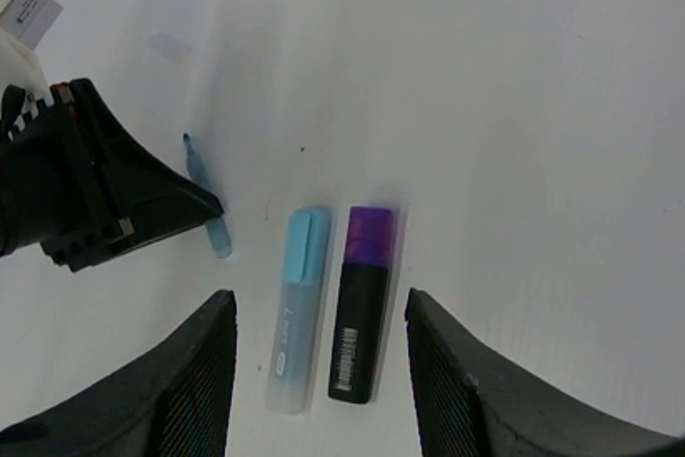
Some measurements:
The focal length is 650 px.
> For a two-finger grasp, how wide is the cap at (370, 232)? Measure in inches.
Around 1.0 in.
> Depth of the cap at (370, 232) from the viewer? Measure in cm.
Around 35.3 cm.
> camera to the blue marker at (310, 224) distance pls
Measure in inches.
Around 14.9 in.
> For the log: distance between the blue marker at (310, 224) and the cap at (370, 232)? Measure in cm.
Around 4.2 cm.
